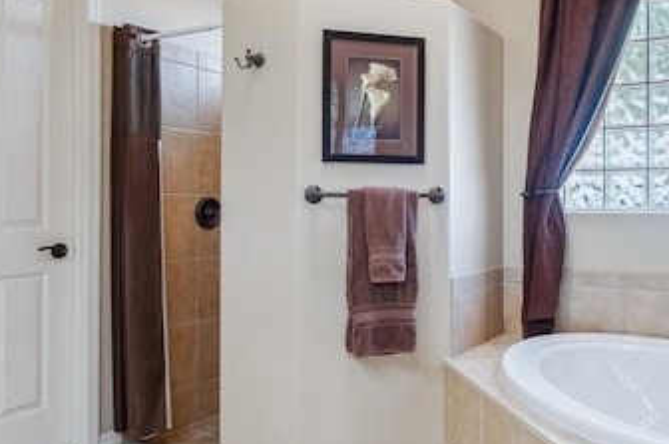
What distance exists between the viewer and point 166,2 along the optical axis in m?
2.87

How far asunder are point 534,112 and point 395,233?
840mm

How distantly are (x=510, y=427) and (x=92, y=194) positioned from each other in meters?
1.84

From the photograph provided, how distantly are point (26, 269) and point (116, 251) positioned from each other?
0.30 metres

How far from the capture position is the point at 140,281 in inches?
104

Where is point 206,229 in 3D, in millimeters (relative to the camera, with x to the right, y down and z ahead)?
(-580, 31, 3013)

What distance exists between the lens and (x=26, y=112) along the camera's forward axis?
8.15ft

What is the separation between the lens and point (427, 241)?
2.22 m

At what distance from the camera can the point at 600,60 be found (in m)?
2.19

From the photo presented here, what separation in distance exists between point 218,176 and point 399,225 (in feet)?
4.09

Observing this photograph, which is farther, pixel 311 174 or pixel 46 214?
pixel 46 214

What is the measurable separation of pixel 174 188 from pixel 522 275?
1.60 m

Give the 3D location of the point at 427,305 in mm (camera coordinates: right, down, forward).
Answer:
(357, 312, 2232)

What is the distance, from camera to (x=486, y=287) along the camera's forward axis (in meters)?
2.47

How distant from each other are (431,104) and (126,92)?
123cm

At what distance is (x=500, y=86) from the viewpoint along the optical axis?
2531 mm

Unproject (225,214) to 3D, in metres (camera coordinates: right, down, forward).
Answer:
(-0.38, -0.03, 2.35)

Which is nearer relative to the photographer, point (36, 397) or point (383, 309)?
point (383, 309)

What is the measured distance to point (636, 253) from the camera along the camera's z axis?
2256mm

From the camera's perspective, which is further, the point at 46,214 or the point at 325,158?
the point at 46,214

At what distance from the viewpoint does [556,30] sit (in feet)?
7.58
